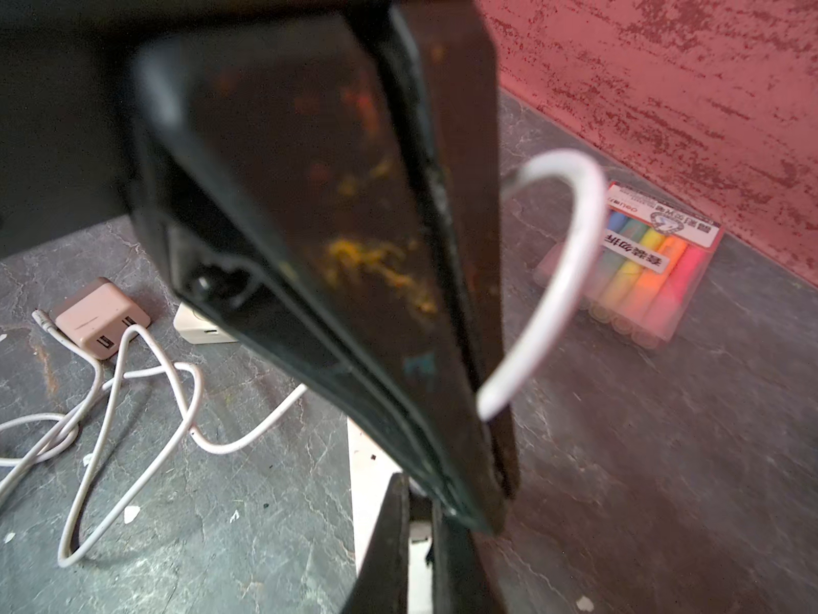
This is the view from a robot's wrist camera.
Question for the scene: gripper goes 30 cm ahead in its facing direction — is the highlighter pack at (660, 244) still beyond it? (Y/N) N
distance left right from fingers to the highlighter pack at (660, 244) (cm)? 19.4 right
Give the vertical distance between the gripper's pointing direction and the highlighter pack at (660, 244) in the hand-mounted camera view. [cm] 0.4 up
